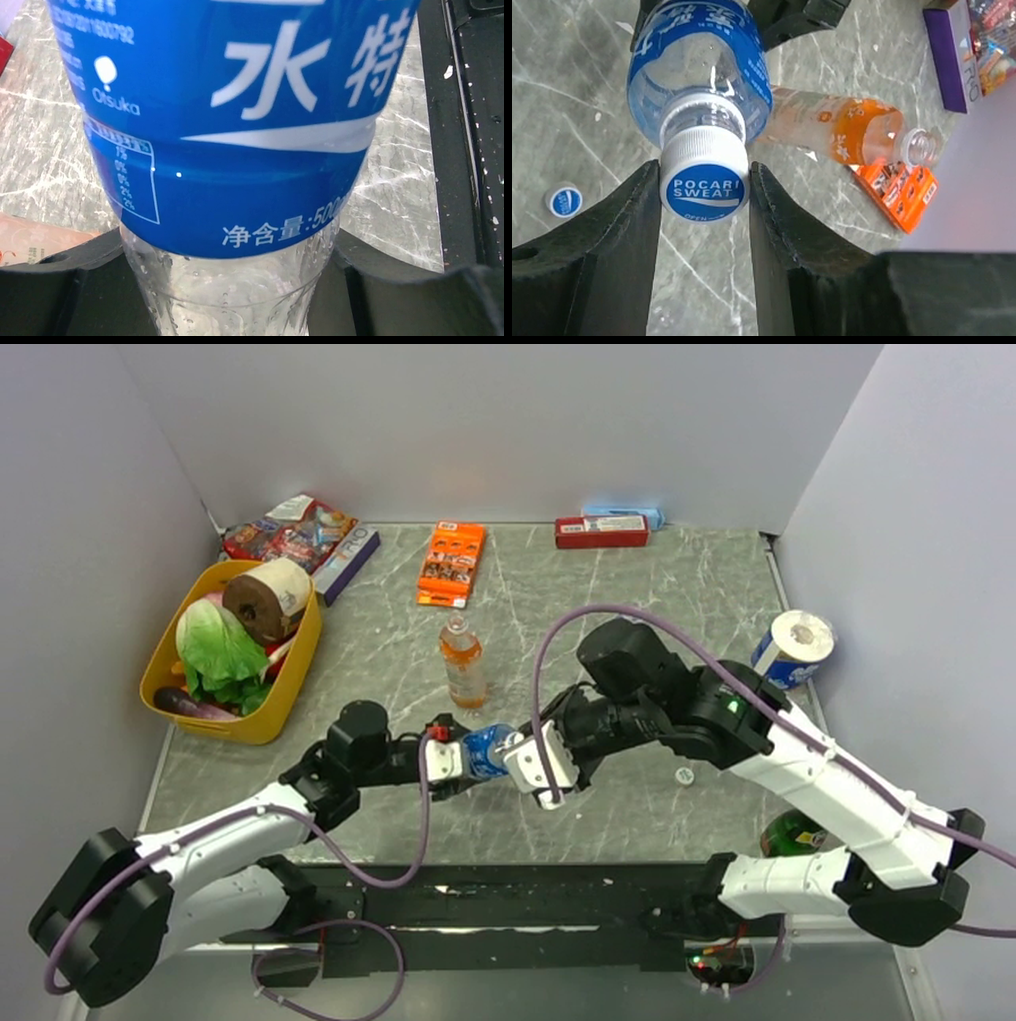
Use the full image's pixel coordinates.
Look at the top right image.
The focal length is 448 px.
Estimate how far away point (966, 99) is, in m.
0.70
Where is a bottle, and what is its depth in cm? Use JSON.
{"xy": [688, 58], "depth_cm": 17.2}
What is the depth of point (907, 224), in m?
0.70
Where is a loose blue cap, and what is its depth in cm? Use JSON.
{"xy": [564, 201], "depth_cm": 40.5}
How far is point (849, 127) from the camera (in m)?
0.37
